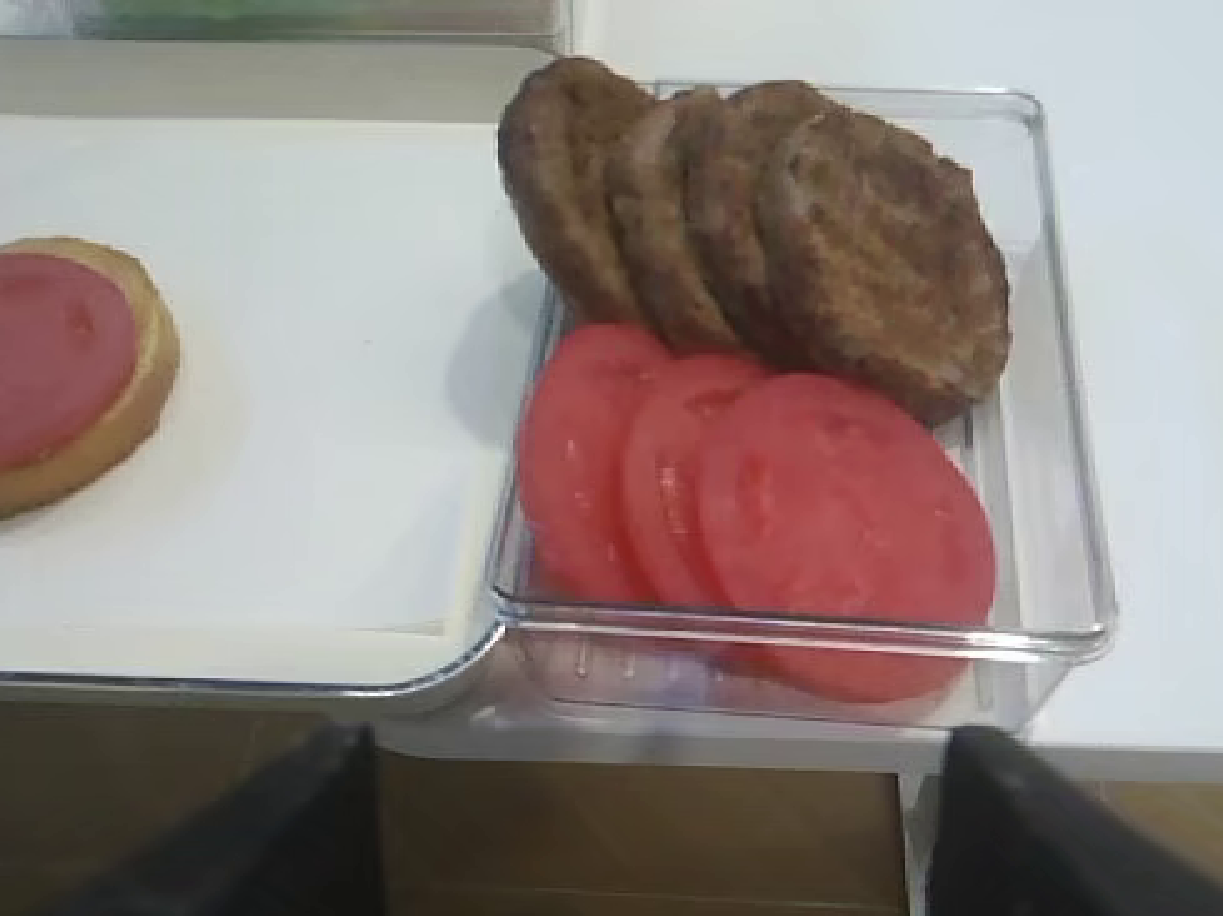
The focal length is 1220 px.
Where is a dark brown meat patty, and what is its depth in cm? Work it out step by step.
Location: (646, 161)
Opposite edges: (661, 104), (679, 351)
Apparent span = √((679 - 661)² + (351 - 104)²) = 248 px
True span ≈ 6.8 cm
Distance = focal length · true span / apparent span = 1220 · 6.8 / 248 = 33.5 cm
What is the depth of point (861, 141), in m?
0.335
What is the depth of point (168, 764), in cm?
121.2
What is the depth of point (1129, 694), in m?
0.301
